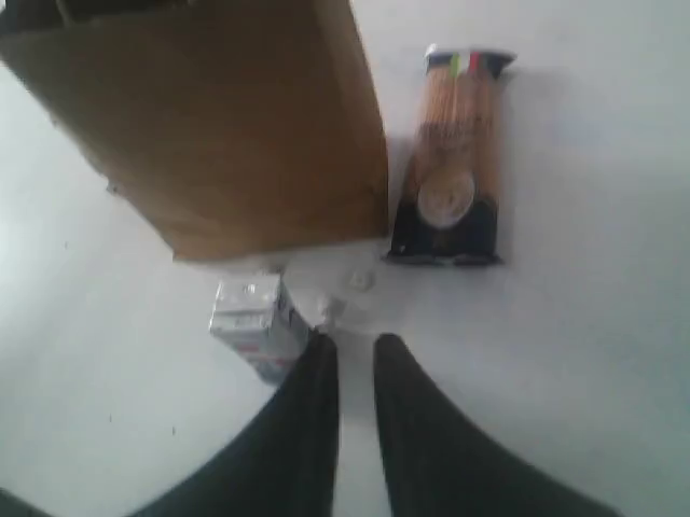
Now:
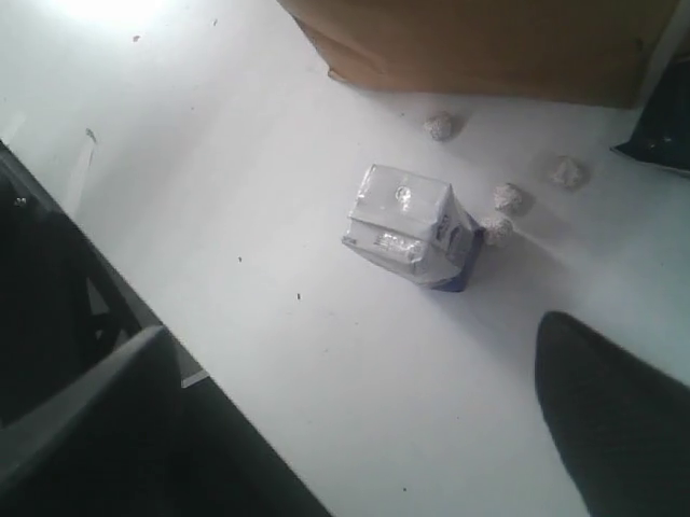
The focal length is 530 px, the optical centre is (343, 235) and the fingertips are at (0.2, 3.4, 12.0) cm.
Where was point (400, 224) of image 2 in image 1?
[251, 306]
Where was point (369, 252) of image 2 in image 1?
[231, 334]
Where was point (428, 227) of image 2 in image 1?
[271, 302]
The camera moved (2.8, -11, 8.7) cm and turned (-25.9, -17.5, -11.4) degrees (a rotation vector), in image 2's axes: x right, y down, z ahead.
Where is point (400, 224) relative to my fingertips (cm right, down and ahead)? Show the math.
Match in image 1: (251, 306)
Lens distortion: small
With the camera's turn undone = (251, 306) rotated by (25.9, 17.5, 11.4) degrees = (428, 56)
Shift in y = 56 - 224 = -168 px
Pixels from centre = 56 - 235 = -179 px
Depth = (focal length * move down - pixels from centre * move ahead) / shift = (530 * (-11) - (-179) * 8.7) / (-168) = (-5830 - (-1557.3)) / (-168) = -4272.7 / (-168) = 25.4 cm
Right of the camera = (x - centre x) * depth / focal length = (400 - 343) * 25.4 / 530 = 2.7 cm
Down from the camera = (y - centre y) * depth / focal length = (224 - 235) * 25.4 / 530 = -0.5 cm
From the fingertips = (right, down, depth) - fingertips = (2.7, -0.5, 25.4) - (0.2, 3.4, 12.0) = (2.5, -3.9, 13.4) cm
Between the fingers? no
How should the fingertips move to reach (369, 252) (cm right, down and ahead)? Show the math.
Match in image 1: (231, 334)
Lens distortion: small
With the camera's turn undone = (231, 334) rotated by (25.9, 17.5, 11.4) degrees = (403, 82)
Shift in y = 82 - 252 = -170 px
Pixels from centre = 82 - 235 = -153 px
Depth = (focal length * move down - pixels from centre * move ahead) / shift = (530 * (-11) - (-153) * 8.7) / (-170) = (-5830 - (-1331.1)) / (-170) = -4498.9 / (-170) = 26.5 cm
Right of the camera = (x - centre x) * depth / focal length = (369 - 343) * 26.5 / 530 = 1.3 cm
Down from the camera = (y - centre y) * depth / focal length = (252 - 235) * 26.5 / 530 = 0.8 cm
From the fingertips = (right, down, depth) - fingertips = (1.3, 0.8, 26.5) - (0.2, 3.4, 12.0) = (1.1, -2.6, 14.5) cm
Between the fingers? no
